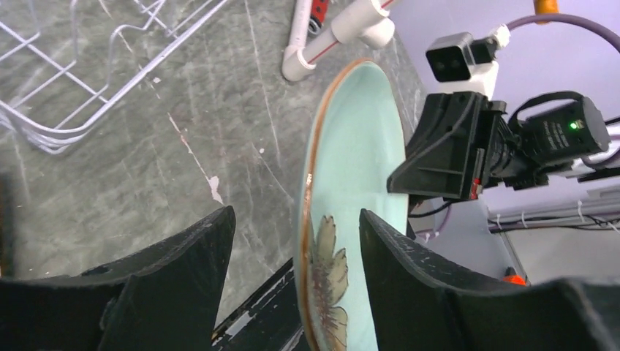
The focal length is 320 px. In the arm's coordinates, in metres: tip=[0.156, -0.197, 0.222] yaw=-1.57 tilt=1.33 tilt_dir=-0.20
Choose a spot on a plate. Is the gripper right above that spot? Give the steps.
Plate: pixel (356, 142)
Spot straight below the gripper: (162, 256)
Error right in the image ≈ 0.059 m
Error up in the image ≈ 0.064 m
Image right, in the arm's axes = (cos(yaw), sin(yaw)) = (cos(-1.57), sin(-1.57)) = (0.001, -1.000)
Image up, in the arm's axes = (-sin(yaw), cos(yaw)) = (1.000, 0.001)
Move = error right × image right + error up × image up = 0.059 × (0.001, -1.000) + 0.064 × (1.000, 0.001) = (0.064, -0.059) m
New position = tip + move = (0.156, -0.197) + (0.064, -0.059) = (0.220, -0.256) m
Distance to move = √(0.064² + (-0.059)²) = 0.087 m
Lined up (within 0.02 m)? 0.087 ≥ 0.02, so no
